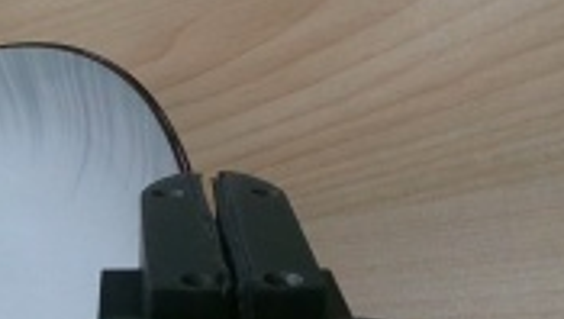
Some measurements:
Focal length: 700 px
deeper of the spot at [182, 191] and the spot at [311, 265]: the spot at [182, 191]
the spot at [114, 88] camera range: 168 mm
which nearer the spot at [252, 269] or the spot at [114, 111]: the spot at [252, 269]
farther item, the spot at [475, 91] vs the spot at [143, 288]: the spot at [475, 91]
distance between the spot at [311, 265] and the spot at [143, 288]: 20 mm
Distance (the spot at [182, 191], the spot at [252, 269]): 30 mm
